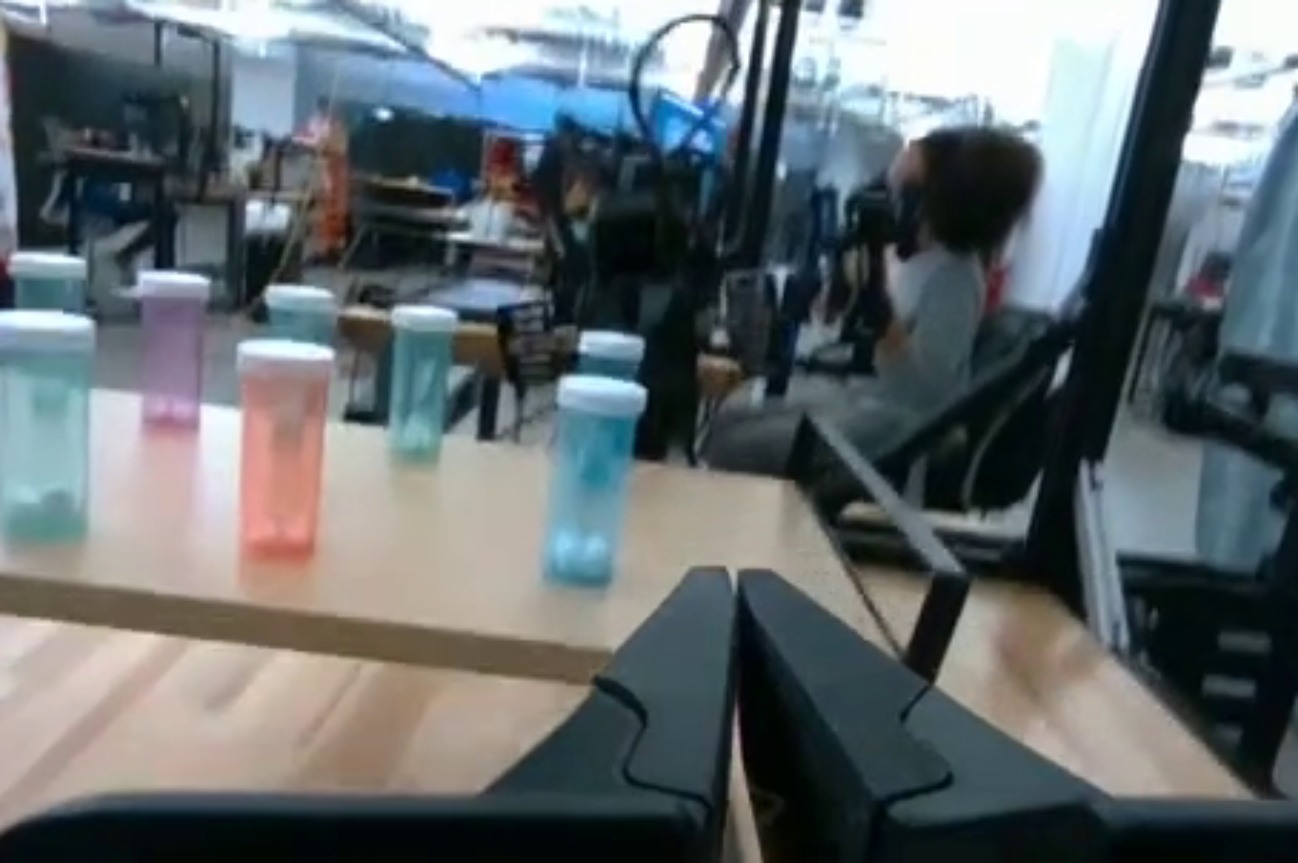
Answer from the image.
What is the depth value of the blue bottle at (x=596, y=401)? 278 mm
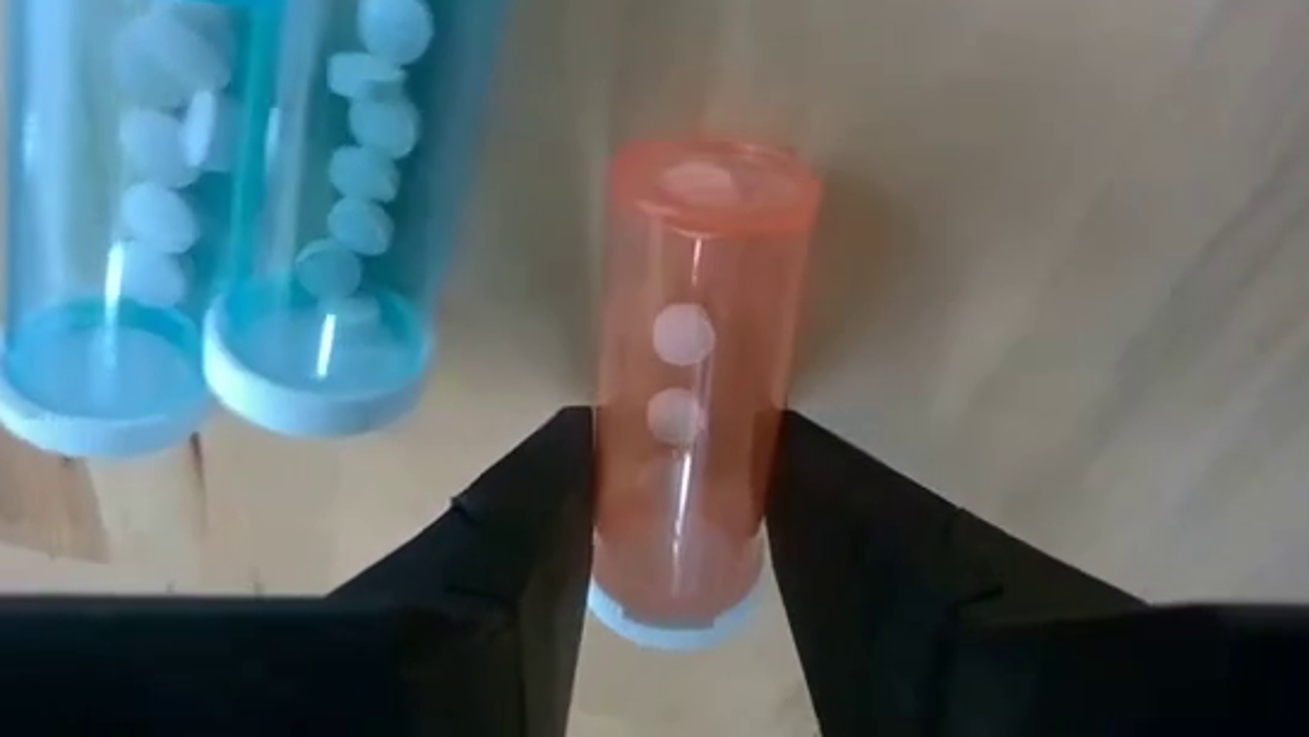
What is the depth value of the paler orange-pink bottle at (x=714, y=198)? 85 mm
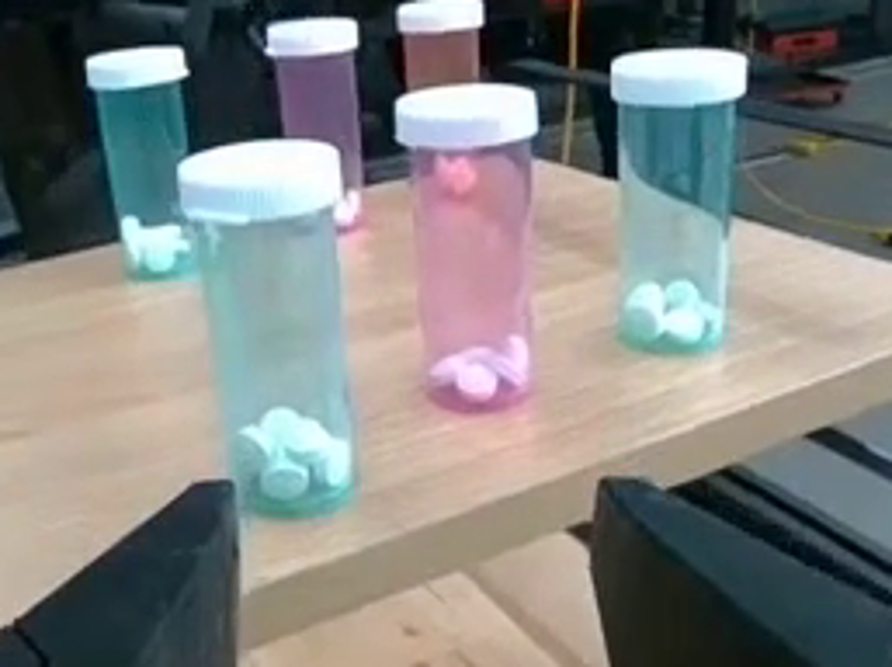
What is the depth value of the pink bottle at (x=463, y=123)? 210 mm
